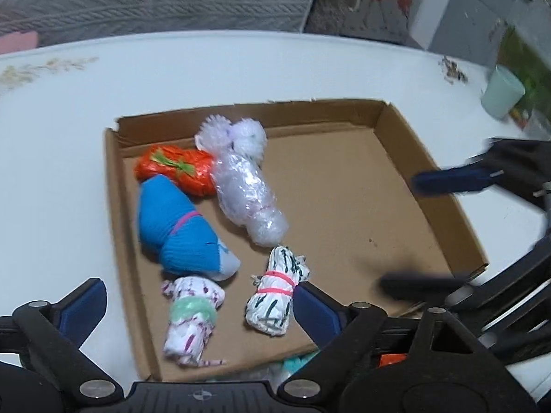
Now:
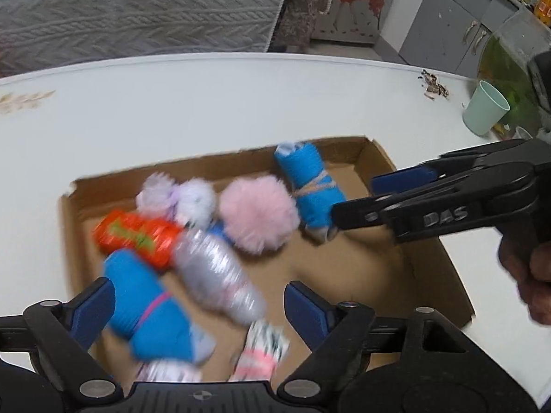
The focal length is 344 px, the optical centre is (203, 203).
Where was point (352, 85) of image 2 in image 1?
[374, 65]
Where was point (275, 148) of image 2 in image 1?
[300, 103]
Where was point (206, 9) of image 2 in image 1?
[239, 1]
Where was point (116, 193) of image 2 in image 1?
[158, 132]
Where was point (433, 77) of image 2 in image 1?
[453, 64]
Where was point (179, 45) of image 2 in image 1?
hidden
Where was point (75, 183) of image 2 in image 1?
[118, 122]
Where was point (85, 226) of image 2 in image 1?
[126, 163]
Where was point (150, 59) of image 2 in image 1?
[187, 34]
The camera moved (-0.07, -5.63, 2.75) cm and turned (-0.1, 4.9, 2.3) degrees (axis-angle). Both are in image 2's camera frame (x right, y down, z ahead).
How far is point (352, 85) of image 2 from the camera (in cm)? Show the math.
Same point in image 1: (374, 65)
Lens distortion: too large to triangulate
Depth by eye: about 47.0 cm
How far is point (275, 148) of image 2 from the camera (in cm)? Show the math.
Same point in image 1: (300, 103)
Lens distortion: too large to triangulate
Depth by eye: about 31.4 cm
